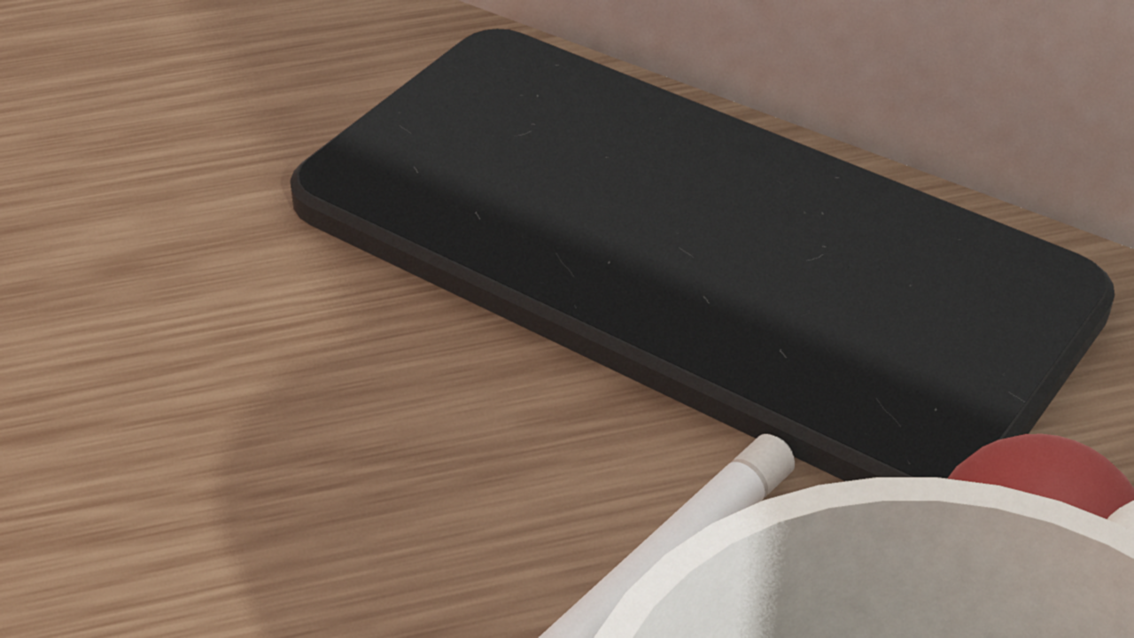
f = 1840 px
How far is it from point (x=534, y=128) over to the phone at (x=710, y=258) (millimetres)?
55mm

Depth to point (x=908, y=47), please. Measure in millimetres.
376mm

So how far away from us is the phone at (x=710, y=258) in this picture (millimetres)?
359mm

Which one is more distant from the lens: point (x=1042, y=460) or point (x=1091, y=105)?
Point (x=1091, y=105)

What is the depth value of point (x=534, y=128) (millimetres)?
390mm

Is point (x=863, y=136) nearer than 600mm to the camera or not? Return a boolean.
True

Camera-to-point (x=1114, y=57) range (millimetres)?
351mm

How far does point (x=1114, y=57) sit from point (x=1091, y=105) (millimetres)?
12mm

